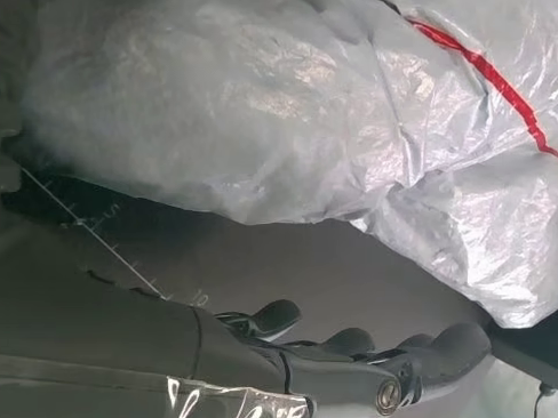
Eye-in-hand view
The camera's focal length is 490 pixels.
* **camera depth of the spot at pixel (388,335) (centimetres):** 26.7
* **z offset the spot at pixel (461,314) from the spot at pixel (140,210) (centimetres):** 13.7
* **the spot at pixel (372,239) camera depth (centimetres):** 23.8
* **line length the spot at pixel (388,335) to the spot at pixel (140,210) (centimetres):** 15.9
